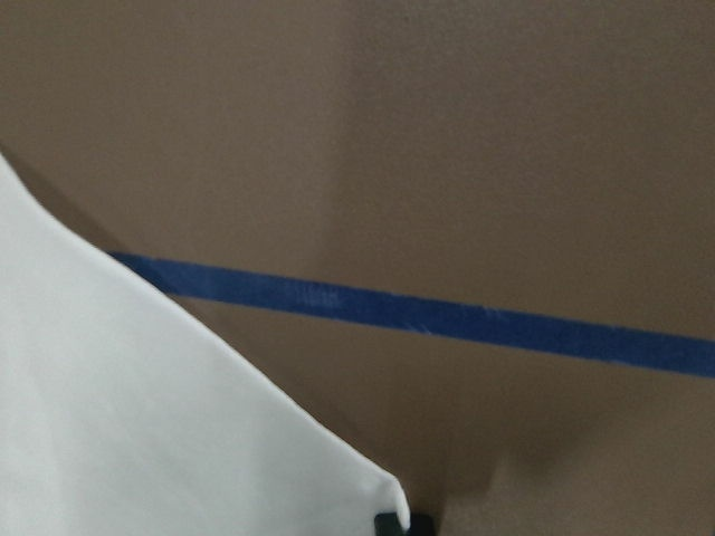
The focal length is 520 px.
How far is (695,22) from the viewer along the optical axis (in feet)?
0.40

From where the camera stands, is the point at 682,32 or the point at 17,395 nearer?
the point at 682,32

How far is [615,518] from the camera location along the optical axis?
145 millimetres

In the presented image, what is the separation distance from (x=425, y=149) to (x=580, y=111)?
39mm

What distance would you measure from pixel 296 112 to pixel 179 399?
0.09m

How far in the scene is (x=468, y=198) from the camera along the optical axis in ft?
0.44

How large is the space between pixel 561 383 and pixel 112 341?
0.423 feet

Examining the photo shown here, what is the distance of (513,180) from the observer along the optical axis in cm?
13.2

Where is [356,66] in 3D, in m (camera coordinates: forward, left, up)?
(0.132, 0.001, 0.051)

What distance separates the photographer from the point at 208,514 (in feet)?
0.52

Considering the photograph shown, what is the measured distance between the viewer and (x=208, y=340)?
0.489 ft

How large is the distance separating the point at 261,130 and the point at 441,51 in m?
0.05

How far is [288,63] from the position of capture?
134 millimetres

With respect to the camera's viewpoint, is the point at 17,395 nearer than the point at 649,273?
No

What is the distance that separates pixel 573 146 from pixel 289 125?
73 mm

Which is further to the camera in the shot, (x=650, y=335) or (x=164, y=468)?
(x=164, y=468)

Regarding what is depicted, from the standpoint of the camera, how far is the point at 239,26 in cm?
13.3

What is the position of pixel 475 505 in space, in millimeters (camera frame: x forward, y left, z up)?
(150, -34, -69)

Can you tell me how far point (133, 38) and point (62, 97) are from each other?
0.088ft

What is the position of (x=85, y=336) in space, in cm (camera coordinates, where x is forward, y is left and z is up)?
(15.3, 8.1, -2.1)

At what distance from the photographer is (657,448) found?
140 millimetres
